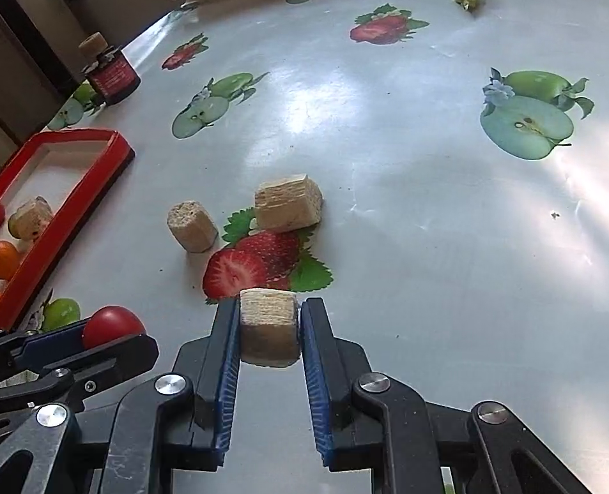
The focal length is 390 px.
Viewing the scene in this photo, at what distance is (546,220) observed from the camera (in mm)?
167

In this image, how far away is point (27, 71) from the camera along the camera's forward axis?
1609 millimetres

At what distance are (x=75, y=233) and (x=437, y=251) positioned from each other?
0.28 meters

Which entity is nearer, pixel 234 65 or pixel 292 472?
pixel 292 472

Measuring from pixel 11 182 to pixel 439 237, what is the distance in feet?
1.55

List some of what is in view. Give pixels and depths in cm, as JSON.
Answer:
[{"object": "tan cake block", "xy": [271, 324], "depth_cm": 11.7}]

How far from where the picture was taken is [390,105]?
25.1 cm

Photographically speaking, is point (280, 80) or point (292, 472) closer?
point (292, 472)

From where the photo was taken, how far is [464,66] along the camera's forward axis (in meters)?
0.25

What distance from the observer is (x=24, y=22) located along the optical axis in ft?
4.27

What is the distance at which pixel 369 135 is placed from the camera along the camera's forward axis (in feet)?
0.79

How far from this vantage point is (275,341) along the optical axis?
0.12 m

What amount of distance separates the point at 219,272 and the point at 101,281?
97mm

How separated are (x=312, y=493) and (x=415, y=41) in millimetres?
323

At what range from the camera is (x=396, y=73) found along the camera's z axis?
271 millimetres

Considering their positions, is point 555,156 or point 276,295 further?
point 555,156

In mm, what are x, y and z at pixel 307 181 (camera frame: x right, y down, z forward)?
(2, -34, 203)

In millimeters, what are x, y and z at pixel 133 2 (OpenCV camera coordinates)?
(-824, -1196, 1524)
